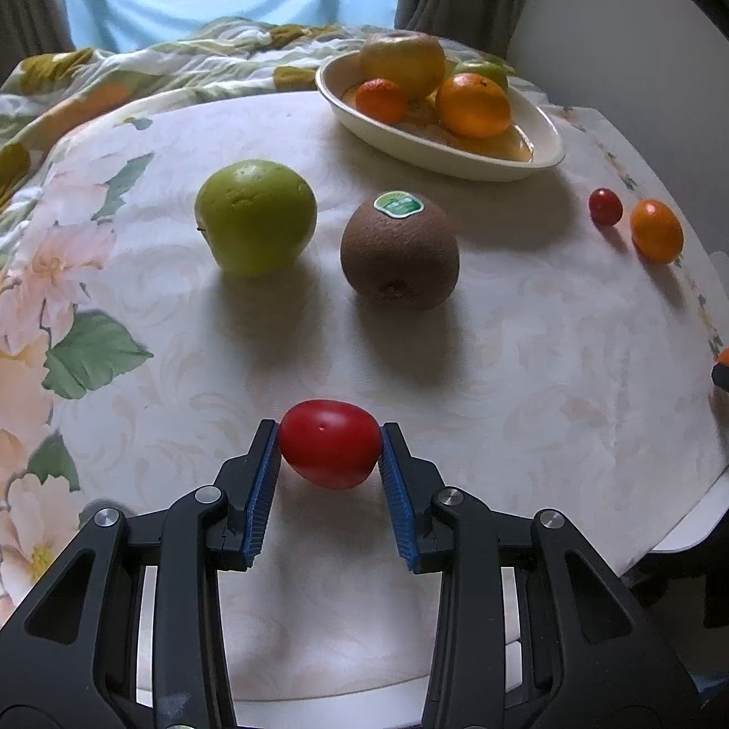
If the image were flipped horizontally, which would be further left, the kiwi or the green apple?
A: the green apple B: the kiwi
B: the kiwi
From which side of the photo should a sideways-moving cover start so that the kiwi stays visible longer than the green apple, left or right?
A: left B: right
A: left
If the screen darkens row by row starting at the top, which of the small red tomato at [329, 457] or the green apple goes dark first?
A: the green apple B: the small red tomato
A: the green apple
